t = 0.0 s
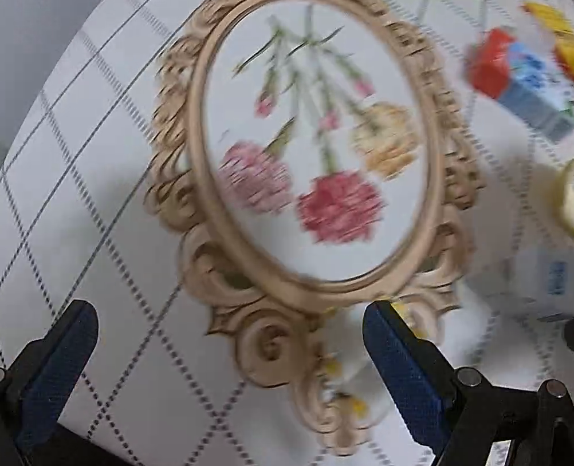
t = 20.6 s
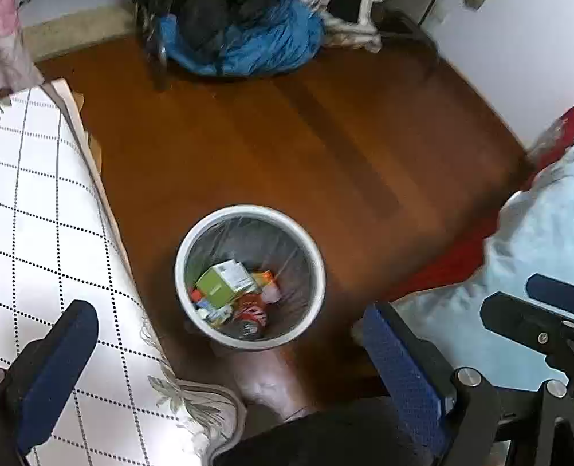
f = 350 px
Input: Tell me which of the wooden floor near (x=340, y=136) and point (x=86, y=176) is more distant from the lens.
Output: the wooden floor near (x=340, y=136)
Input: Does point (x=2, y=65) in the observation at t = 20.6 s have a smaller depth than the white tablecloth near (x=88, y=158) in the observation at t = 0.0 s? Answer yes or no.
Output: no
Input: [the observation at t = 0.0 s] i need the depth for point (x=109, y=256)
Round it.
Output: 7 inches
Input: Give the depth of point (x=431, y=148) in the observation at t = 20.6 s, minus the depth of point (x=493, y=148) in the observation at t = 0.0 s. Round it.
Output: 43 inches
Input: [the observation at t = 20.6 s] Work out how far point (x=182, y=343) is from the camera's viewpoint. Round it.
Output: 29 inches
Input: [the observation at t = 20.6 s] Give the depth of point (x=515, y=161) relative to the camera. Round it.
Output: 60 inches
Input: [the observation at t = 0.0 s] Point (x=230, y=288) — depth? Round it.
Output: 7 inches
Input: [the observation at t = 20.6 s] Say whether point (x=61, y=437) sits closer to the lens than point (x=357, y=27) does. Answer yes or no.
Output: yes
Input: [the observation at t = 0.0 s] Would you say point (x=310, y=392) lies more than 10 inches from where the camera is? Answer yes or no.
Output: no
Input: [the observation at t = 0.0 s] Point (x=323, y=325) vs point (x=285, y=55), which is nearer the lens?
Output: point (x=323, y=325)
